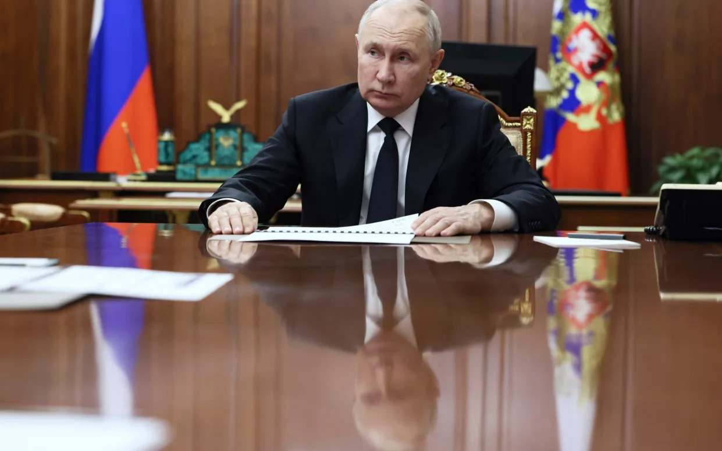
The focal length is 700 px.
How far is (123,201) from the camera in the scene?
134 inches

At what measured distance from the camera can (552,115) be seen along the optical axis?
4.89 m

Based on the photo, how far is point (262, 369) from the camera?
19.8 inches

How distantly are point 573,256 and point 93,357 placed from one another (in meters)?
0.94

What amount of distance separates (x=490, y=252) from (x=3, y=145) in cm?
506

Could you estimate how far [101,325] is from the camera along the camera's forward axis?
633mm

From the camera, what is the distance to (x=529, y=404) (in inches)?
17.1

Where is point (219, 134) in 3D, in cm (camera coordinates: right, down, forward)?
(-90, -58, 444)

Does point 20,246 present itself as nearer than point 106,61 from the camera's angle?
Yes

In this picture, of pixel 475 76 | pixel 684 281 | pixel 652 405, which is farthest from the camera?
pixel 475 76

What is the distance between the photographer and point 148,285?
0.84 metres

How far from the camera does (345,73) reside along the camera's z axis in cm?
539

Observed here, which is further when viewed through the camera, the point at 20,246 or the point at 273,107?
the point at 273,107

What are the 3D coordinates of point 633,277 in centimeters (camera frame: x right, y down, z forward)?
(39, 7, 101)

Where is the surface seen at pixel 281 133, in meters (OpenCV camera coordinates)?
(-0.26, -0.30, 2.28)

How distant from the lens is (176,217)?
11.1ft

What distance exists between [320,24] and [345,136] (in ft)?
11.2

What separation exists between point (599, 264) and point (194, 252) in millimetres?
692

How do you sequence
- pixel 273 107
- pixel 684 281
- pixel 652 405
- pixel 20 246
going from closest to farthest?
pixel 652 405
pixel 684 281
pixel 20 246
pixel 273 107

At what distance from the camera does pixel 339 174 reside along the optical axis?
215cm

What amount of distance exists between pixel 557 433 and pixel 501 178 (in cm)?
184

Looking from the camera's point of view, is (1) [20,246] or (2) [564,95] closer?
(1) [20,246]

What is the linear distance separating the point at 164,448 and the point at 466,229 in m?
1.37
